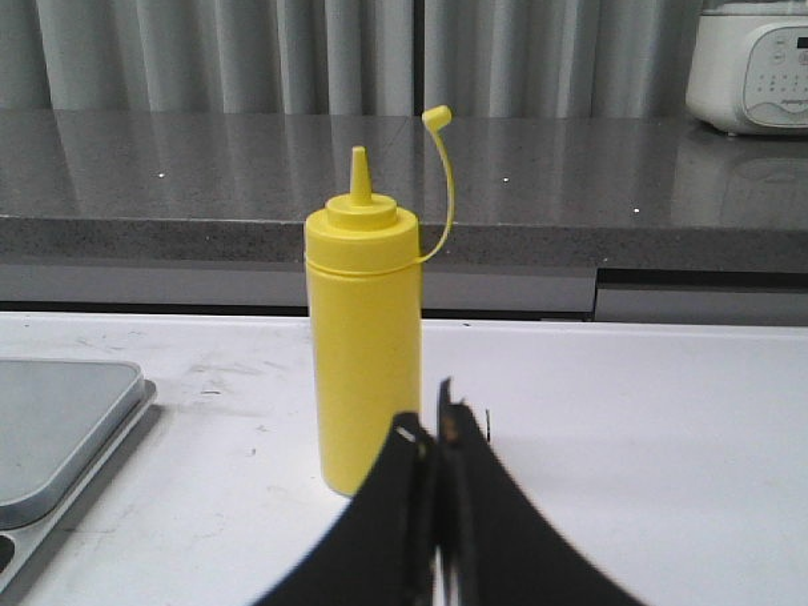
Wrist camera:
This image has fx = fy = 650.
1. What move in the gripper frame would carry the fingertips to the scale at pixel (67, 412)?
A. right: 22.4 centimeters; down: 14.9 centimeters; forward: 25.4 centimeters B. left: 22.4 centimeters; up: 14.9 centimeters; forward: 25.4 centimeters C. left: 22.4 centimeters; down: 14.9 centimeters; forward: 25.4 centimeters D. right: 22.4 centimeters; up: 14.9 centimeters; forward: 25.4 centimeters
C
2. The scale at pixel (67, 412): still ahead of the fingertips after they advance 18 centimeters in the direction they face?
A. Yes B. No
A
